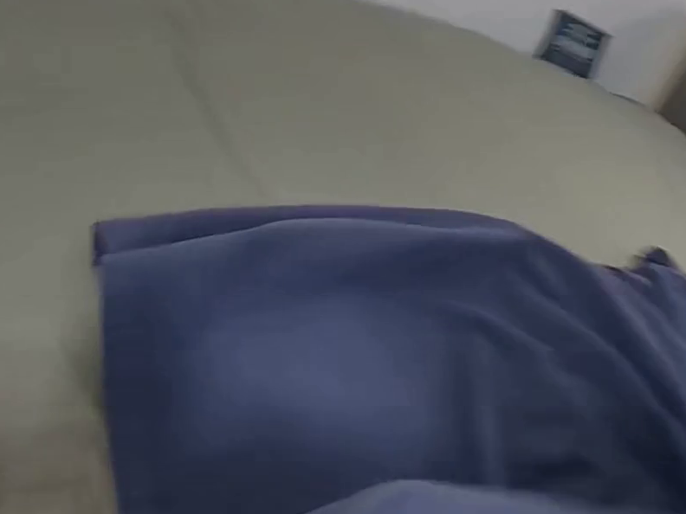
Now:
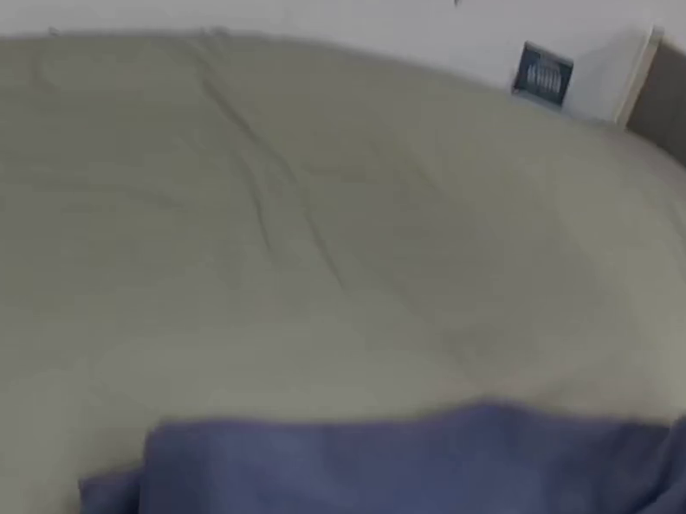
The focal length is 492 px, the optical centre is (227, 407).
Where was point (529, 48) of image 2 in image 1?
[561, 15]
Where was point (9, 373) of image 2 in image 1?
out of view
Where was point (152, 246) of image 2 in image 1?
[84, 423]
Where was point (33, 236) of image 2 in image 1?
out of view
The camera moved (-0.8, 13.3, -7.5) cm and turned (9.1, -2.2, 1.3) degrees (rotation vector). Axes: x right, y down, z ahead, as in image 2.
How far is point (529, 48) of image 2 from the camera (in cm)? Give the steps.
Match in image 1: (561, 15)
Lens distortion: too large to triangulate
Depth ≈ 85.2 cm
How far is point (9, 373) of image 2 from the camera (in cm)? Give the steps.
Match in image 1: out of view, so can't triangulate
Depth ≈ 20.9 cm
